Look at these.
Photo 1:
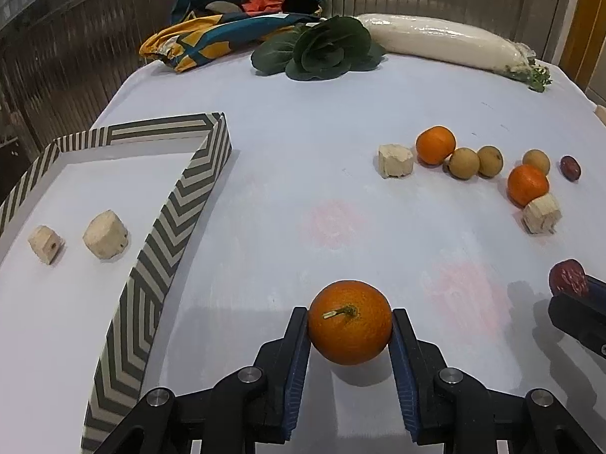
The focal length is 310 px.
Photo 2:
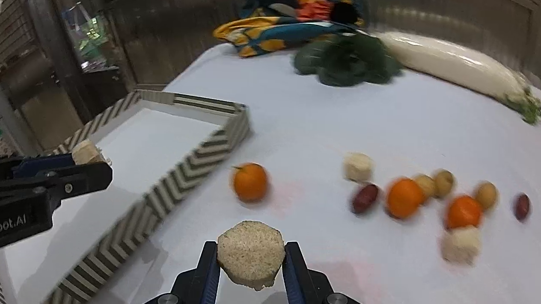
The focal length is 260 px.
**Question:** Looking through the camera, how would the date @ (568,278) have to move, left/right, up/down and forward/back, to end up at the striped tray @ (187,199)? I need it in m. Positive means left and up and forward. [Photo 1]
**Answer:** 0.201, 0.043, 0.045

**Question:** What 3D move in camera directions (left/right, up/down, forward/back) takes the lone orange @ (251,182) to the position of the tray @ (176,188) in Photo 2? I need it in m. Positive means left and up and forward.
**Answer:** 0.066, -0.006, 0.017

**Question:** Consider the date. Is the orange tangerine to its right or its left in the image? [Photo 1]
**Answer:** left

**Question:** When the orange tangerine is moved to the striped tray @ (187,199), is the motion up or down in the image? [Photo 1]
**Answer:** up

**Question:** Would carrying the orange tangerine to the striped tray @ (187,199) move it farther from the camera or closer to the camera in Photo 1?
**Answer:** farther

